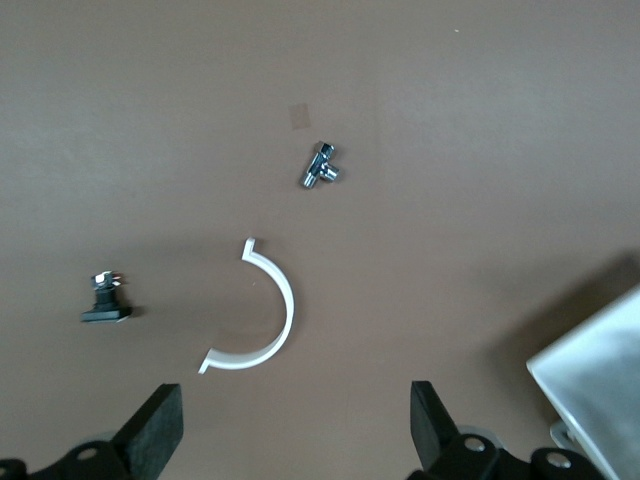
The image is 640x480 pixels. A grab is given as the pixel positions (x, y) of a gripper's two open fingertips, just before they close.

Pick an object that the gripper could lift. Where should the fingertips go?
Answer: [[275, 325], [295, 333]]

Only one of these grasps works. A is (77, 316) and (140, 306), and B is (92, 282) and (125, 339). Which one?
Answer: A

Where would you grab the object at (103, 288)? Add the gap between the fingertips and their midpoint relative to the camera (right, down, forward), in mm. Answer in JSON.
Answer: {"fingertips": [[91, 265], [117, 327]], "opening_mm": 90, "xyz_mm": [-290, 70, 512]}

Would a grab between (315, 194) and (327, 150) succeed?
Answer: No

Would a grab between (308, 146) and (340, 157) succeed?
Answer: Yes

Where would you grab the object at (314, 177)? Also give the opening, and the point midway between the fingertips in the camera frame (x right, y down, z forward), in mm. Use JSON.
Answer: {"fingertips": [[304, 158], [344, 178]], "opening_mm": 55, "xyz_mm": [2, -95, 488]}

